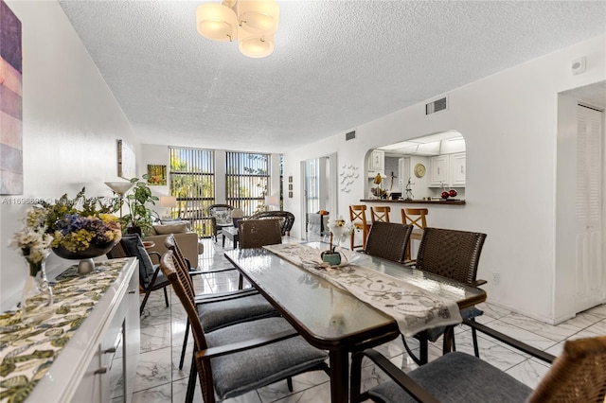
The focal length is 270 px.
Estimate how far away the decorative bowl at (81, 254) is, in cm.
146.4
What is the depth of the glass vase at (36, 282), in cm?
103.1
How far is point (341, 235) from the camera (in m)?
1.97
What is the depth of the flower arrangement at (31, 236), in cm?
97.9
